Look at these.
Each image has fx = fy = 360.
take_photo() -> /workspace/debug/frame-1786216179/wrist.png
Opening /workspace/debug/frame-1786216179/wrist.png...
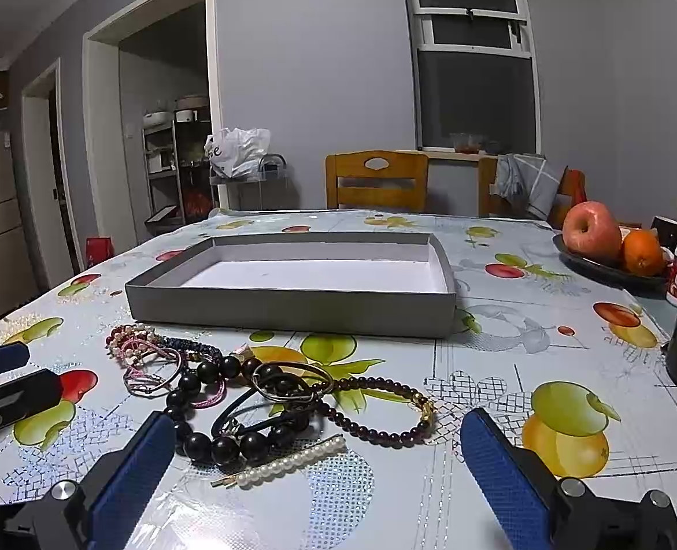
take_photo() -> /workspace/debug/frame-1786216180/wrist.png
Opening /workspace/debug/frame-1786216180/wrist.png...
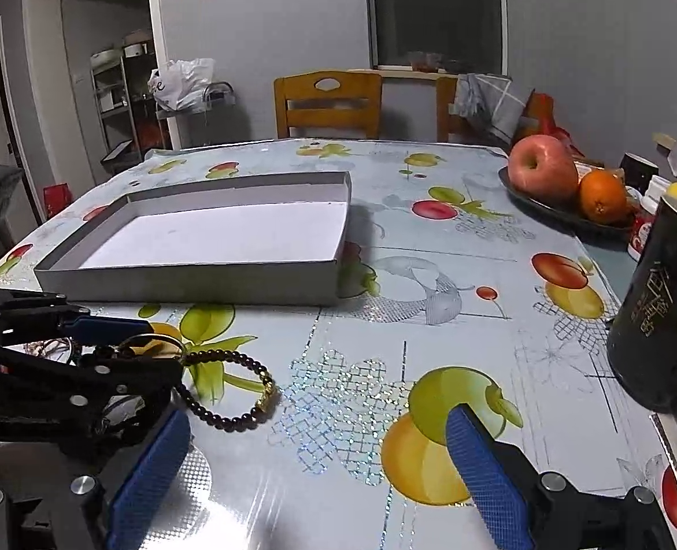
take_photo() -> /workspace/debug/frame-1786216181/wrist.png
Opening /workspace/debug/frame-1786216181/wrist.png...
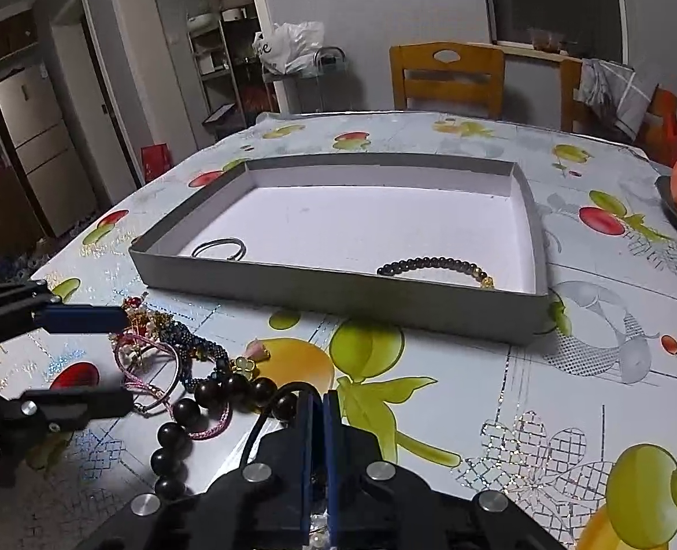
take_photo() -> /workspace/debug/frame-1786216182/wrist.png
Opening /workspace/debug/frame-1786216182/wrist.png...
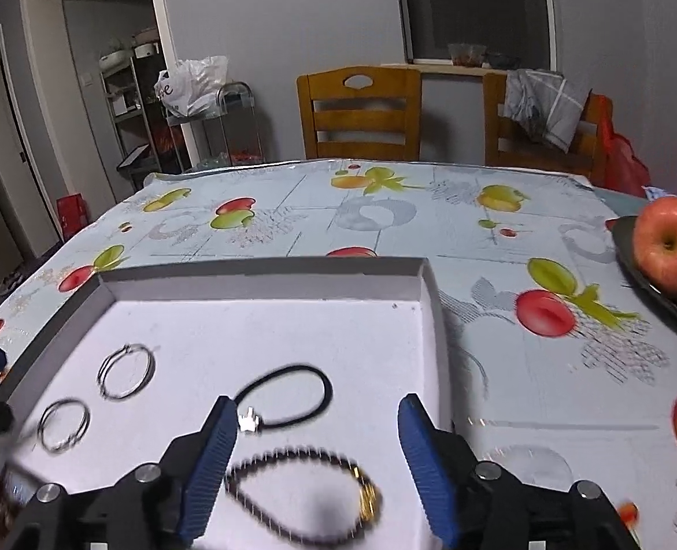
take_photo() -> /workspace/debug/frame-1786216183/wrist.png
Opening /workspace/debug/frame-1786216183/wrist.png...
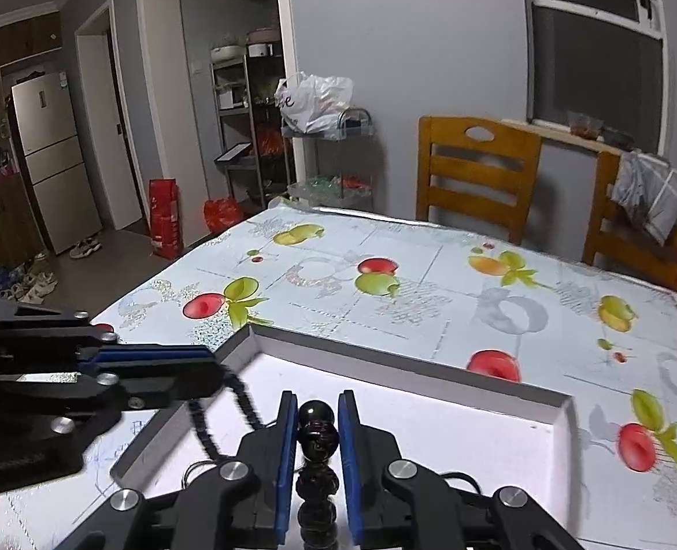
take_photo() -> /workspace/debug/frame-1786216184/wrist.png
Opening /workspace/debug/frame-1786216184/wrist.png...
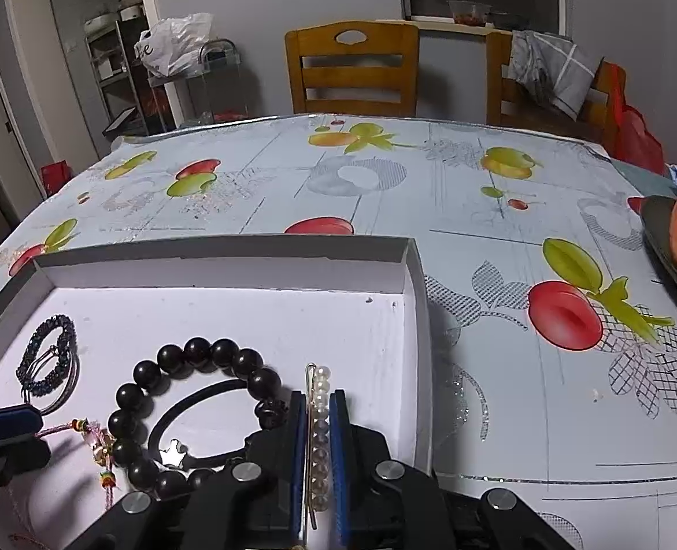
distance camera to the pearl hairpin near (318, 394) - 13.0 cm
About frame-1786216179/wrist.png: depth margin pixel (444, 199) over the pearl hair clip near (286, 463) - 127.9 cm
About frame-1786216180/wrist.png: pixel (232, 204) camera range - 41.0 cm
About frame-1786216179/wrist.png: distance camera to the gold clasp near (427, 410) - 18.1 cm
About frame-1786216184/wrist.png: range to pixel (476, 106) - 102.3 cm
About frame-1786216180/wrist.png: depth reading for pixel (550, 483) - 6.6 cm
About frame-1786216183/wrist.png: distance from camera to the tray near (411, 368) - 27.6 cm
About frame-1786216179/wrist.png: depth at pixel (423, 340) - 26.3 cm
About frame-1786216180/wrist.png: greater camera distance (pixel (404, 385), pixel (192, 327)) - Pixel (192, 327)
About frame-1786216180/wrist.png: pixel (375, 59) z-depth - 123.7 cm
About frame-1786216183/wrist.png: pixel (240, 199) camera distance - 276.1 cm
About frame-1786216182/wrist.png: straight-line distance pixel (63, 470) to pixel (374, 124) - 114.9 cm
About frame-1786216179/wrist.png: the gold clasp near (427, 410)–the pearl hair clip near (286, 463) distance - 8.1 cm
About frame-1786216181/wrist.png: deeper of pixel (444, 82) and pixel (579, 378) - Pixel (444, 82)
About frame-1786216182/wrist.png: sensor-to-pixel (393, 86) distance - 99.5 cm
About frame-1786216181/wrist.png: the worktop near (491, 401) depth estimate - 15.4 cm
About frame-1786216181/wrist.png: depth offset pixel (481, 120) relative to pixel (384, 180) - 21.7 cm
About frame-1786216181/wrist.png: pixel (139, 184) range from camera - 305.2 cm
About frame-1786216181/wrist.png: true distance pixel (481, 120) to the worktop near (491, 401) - 56.7 cm
